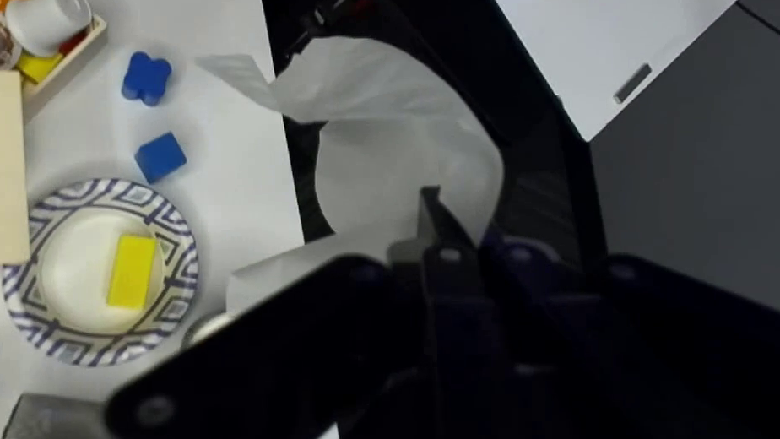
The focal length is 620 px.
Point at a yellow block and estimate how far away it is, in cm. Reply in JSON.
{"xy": [132, 268], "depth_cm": 52.8}
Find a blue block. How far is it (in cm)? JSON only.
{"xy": [158, 156], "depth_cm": 52.5}
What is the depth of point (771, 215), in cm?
125.9
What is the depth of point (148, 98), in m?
0.554
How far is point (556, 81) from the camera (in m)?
0.569
